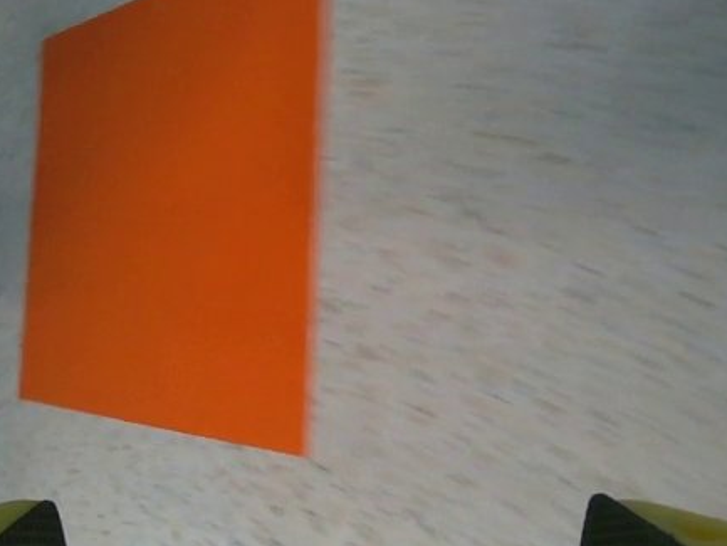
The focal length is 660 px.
Along the camera's viewing axis, the surface at (333, 336) is 22.6 cm out.
From where the picture was taken, the sheet seen at (180, 200) is about 27.6 cm away.
The 3D distance between the surface at (502, 251) and the sheet seen at (180, 200) comes to 14.5 cm.
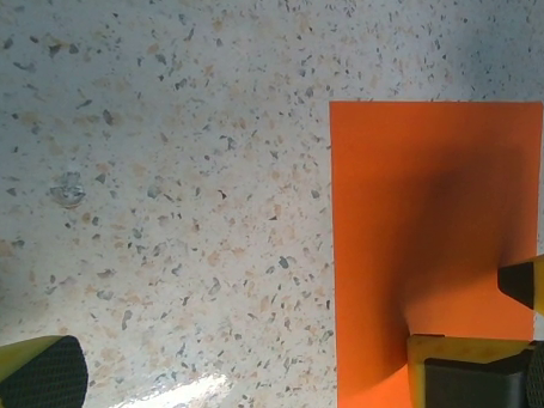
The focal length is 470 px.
Along the camera's viewing axis, the sheet seen at (431, 204) is 21.3 cm out.
From where the picture was taken, the surface at (491, 48) is about 23.6 cm away.
The 3D distance between the sheet seen at (431, 204) and the surface at (36, 259) comes to 16.5 cm.
